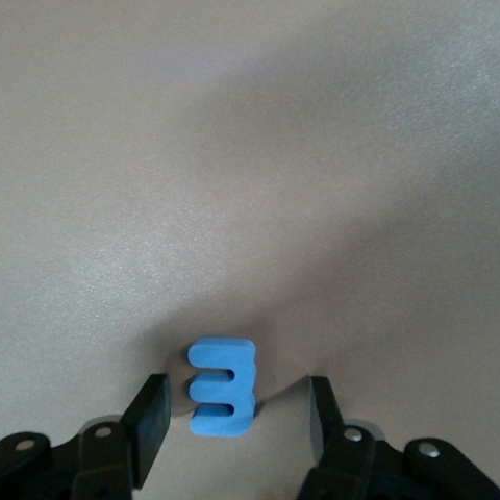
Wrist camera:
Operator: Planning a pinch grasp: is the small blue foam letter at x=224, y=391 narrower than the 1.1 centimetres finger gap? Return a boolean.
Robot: false
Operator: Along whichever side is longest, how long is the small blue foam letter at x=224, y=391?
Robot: approximately 4 centimetres
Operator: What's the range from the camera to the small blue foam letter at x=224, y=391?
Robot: approximately 15 centimetres
